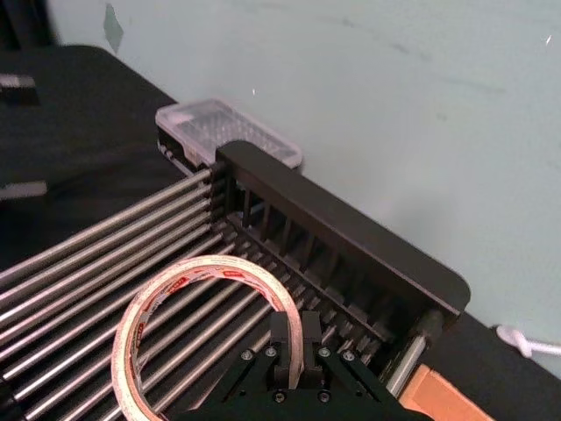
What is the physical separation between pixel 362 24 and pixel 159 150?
0.880 feet

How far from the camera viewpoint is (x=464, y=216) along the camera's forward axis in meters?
0.28

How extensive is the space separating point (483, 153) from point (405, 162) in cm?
6.4

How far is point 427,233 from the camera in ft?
1.04

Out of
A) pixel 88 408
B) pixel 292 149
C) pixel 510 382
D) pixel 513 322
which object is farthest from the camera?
pixel 292 149

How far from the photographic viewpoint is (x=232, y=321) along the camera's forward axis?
265mm

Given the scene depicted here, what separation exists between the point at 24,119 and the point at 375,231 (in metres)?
0.46

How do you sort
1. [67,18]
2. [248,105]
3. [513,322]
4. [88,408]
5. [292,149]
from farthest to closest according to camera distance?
[67,18], [248,105], [292,149], [513,322], [88,408]

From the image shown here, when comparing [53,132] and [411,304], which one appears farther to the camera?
[53,132]

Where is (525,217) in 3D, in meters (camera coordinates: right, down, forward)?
(0.178, 0.001, 0.251)

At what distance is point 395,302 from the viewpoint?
0.23 m

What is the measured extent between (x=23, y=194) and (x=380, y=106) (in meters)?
0.26

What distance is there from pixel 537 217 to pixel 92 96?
559 mm

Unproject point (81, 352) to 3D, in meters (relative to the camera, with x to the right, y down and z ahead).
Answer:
(-0.133, 0.090, 0.226)

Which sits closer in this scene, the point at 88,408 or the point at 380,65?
the point at 88,408

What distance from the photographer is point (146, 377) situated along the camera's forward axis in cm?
22.5

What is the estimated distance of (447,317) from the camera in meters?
0.20

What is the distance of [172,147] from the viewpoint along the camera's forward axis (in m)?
0.39

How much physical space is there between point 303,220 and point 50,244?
0.745ft

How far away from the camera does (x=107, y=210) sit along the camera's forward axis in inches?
13.45

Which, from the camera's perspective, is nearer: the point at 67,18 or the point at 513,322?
the point at 513,322

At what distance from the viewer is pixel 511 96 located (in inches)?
8.90

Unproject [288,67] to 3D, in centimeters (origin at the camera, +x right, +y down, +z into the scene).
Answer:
(0.6, -15.2, 35.3)
